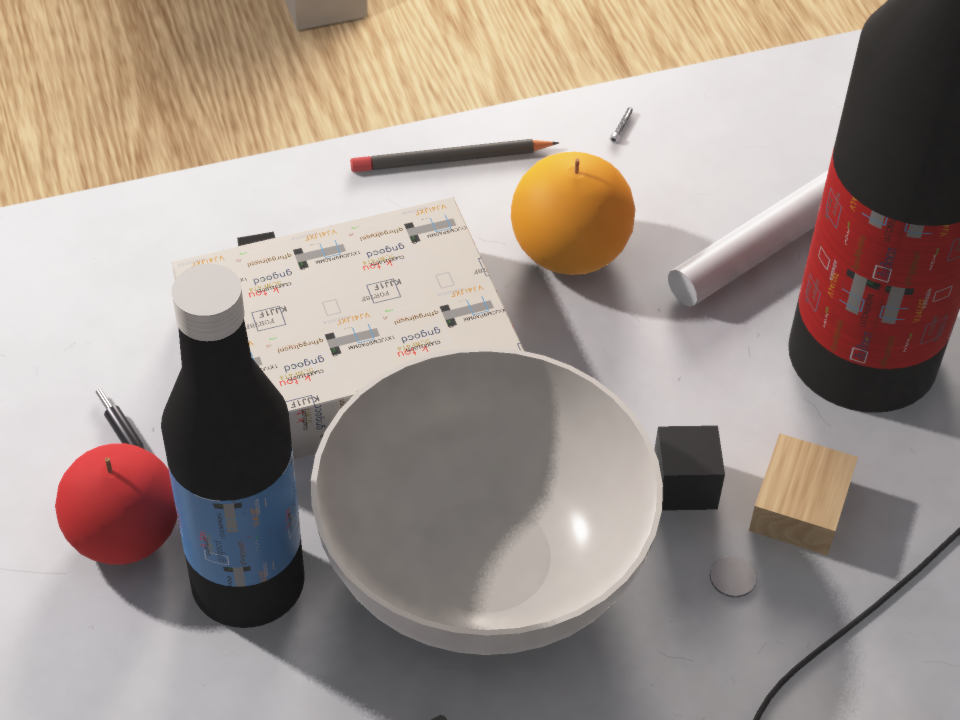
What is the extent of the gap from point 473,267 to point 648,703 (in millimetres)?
275

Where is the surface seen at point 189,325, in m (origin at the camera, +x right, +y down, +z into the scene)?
(-0.125, -0.015, 0.790)

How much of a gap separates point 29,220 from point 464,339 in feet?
0.99

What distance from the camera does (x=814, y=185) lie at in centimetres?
113.0

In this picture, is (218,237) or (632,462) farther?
(218,237)

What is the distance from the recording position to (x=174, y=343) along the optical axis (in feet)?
3.52

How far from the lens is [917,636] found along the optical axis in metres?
0.96

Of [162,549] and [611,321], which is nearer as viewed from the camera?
[162,549]

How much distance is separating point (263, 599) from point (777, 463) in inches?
11.27

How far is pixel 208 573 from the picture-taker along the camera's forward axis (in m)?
0.92

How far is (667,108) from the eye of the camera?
1.21 metres

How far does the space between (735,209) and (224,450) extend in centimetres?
43.8

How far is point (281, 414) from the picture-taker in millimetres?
857

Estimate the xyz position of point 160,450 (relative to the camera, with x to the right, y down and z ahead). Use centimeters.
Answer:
(-17.8, 5.0, 102.3)

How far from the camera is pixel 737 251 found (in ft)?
3.59

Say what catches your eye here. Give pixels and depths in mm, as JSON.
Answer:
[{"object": "block", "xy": [690, 467], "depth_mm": 982}, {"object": "plug", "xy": [119, 422], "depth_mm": 1023}]

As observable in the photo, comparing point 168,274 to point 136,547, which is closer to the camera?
point 136,547

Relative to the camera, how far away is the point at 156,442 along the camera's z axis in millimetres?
1026
